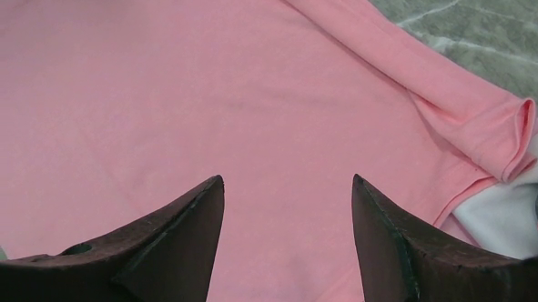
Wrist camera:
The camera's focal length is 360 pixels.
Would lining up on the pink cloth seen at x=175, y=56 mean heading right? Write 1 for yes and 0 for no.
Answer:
0
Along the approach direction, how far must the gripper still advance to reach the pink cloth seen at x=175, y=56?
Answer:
0.17 m.
